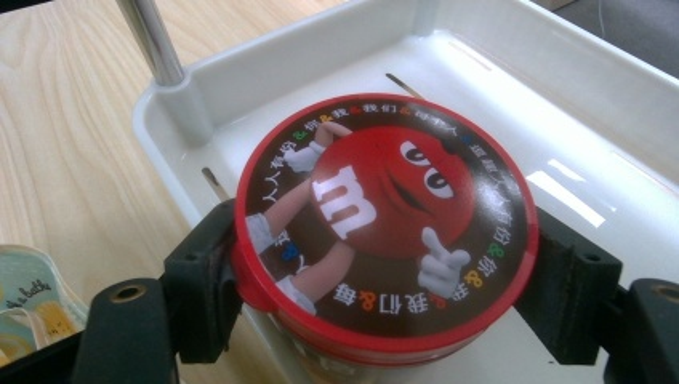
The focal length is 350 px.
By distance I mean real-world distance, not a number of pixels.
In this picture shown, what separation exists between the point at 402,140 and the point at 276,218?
1.45 inches

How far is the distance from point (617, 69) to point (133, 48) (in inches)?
12.17

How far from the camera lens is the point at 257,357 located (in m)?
0.158

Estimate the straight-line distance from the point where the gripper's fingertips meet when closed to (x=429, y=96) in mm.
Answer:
128

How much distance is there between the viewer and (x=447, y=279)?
7.0 centimetres

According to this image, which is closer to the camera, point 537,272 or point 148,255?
point 537,272

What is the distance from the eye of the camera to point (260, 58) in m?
0.205

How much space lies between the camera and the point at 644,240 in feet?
0.566

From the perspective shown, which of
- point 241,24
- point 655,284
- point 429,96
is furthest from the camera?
point 241,24

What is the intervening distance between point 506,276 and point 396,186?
3.0 centimetres

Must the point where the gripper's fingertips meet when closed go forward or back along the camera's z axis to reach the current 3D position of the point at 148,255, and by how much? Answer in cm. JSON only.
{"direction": "forward", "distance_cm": 6.6}

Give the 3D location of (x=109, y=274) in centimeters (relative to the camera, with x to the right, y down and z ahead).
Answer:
(-11.5, 4.1, 17.3)

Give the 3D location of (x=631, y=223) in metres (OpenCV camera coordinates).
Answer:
(0.150, 0.016, 0.176)

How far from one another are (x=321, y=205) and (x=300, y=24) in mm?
166

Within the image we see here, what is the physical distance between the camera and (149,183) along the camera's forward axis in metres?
0.197

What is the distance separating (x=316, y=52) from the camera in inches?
8.75

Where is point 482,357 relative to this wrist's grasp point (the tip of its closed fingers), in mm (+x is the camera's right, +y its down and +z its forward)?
(53, 64, 35)

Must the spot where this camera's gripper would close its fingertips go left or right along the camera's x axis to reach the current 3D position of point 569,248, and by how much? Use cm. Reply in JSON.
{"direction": "right", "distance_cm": 3.9}

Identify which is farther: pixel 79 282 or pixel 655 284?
pixel 79 282

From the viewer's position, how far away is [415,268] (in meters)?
0.071

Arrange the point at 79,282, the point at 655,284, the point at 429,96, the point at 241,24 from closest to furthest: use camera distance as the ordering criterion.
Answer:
1. the point at 655,284
2. the point at 79,282
3. the point at 429,96
4. the point at 241,24

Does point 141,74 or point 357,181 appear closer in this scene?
point 357,181

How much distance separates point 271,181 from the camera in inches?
3.10

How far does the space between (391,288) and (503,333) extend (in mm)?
111

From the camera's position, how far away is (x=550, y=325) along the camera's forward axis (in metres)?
0.077

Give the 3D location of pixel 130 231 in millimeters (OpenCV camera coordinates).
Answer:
(-111, 21, 184)

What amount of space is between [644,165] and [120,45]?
352 millimetres
